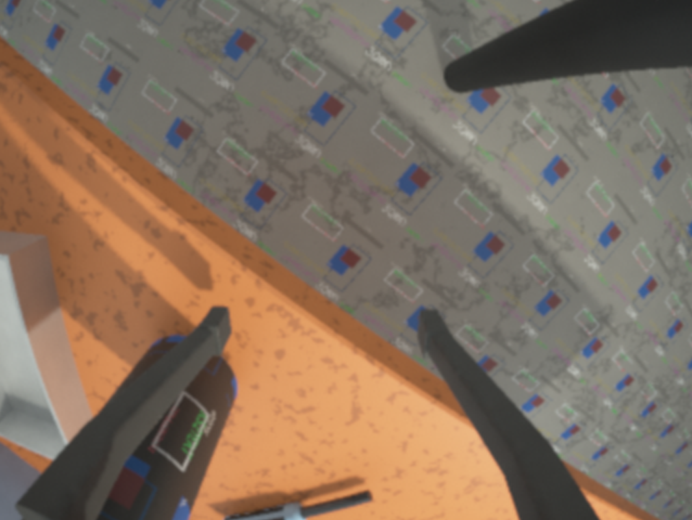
The nearer to the camera, of the surface at (609, 286) and the screwdriver @ (294, 513), is the screwdriver @ (294, 513).
The nearer to the camera, of the surface at (334, 58) and the tray @ (0, 337), is the tray @ (0, 337).
The nearer to the camera, of the surface at (177, 272) and the surface at (477, 119), is the surface at (177, 272).
